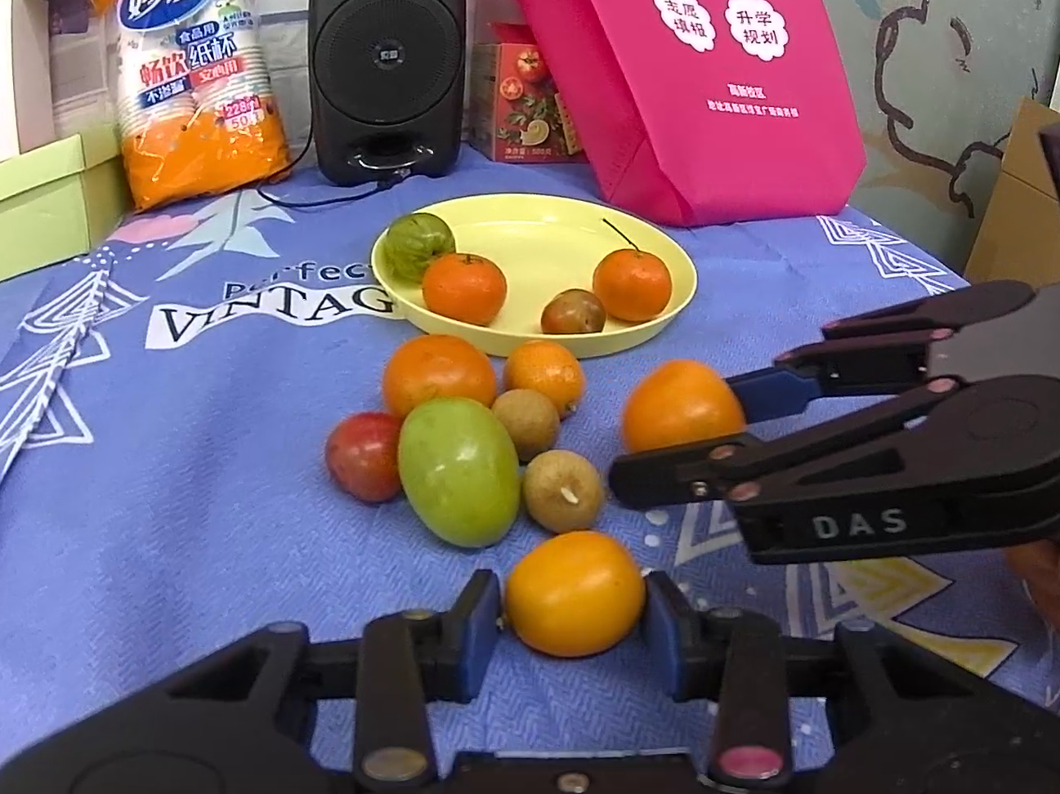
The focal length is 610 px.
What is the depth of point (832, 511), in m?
0.121
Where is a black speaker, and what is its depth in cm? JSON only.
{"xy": [386, 23], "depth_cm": 37.4}
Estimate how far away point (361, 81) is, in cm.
39.7
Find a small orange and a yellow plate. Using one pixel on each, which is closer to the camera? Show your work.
Small orange: pixel (540, 366), depth ~ 23.5 cm
Yellow plate: pixel (549, 244), depth ~ 38.2 cm
Depths: 23.5 < 38.2
Closer: small orange
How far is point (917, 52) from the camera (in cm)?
69.9
